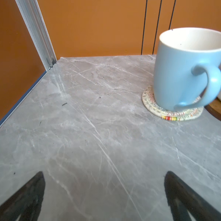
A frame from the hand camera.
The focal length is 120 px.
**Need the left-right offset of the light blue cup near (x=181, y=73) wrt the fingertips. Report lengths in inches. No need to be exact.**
right by 4 in

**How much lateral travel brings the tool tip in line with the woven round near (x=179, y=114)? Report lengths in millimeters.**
right by 130 mm

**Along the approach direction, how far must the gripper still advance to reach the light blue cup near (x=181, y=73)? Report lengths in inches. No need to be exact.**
approx. 4 in

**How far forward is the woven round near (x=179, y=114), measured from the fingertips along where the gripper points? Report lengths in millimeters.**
approx. 122 mm

